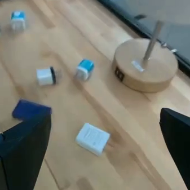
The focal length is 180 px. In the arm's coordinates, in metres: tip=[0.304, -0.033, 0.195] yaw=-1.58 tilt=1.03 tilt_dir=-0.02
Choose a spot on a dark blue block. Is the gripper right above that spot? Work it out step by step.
Dark blue block: pixel (31, 109)
Spot straight below the gripper: (96, 187)
Gap right in the picture ≈ -0.115 m
Gap up in the picture ≈ 0.118 m
Picture right, in the arm's axes = (cos(yaw), sin(yaw)) = (cos(-1.58), sin(-1.58)) = (-0.009, -1.000)
Picture up, in the arm's axes = (-sin(yaw), cos(yaw)) = (1.000, -0.009)
Move = gap right * picture right + gap up * picture up = -0.115 * (-0.009, -1.000) + 0.118 * (1.000, -0.009) = (0.119, 0.114) m
Target = tip + move = (0.304, -0.033) + (0.119, 0.114) = (0.423, 0.081) m
Distance to move = sqrt(0.119^2 + 0.114^2) = 0.165 m
Lined up (within 0.02 m)? 0.165 >= 0.02, so no
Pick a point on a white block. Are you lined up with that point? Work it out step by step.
White block: pixel (93, 139)
Spot straight below the gripper: (96, 187)
Gap right in the picture ≈ -0.005 m
Gap up in the picture ≈ 0.065 m
Picture right, in the arm's axes = (cos(yaw), sin(yaw)) = (cos(-1.58), sin(-1.58)) = (-0.009, -1.000)
Picture up, in the arm's axes = (-sin(yaw), cos(yaw)) = (1.000, -0.009)
Move = gap right * picture right + gap up * picture up = -0.005 * (-0.009, -1.000) + 0.065 * (1.000, -0.009) = (0.065, 0.004) m
Target = tip + move = (0.304, -0.033) + (0.065, 0.004) = (0.369, -0.029) m
Distance to move = sqrt(0.065^2 + 0.004^2) = 0.065 m
Lined up (within 0.02 m)? 0.065 >= 0.02, so no
